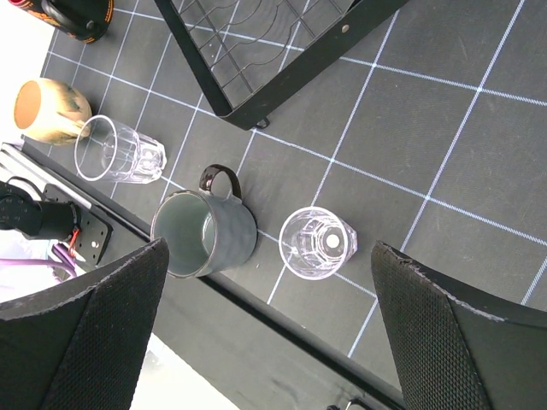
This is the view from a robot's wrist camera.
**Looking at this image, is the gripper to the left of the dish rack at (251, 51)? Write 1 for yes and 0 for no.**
0

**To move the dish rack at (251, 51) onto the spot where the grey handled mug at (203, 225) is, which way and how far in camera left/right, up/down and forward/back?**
left by 6.1 centimeters; down by 22.2 centimeters; forward by 0.4 centimeters

